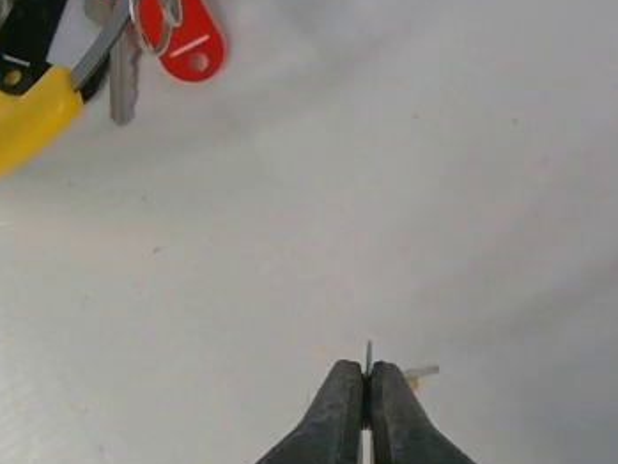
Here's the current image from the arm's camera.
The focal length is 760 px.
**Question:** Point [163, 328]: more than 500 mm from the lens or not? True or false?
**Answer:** False

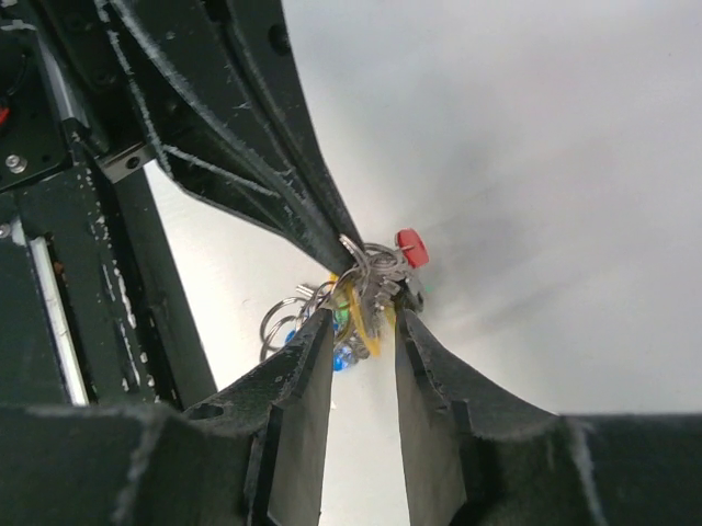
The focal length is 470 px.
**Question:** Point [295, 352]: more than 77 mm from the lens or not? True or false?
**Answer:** True

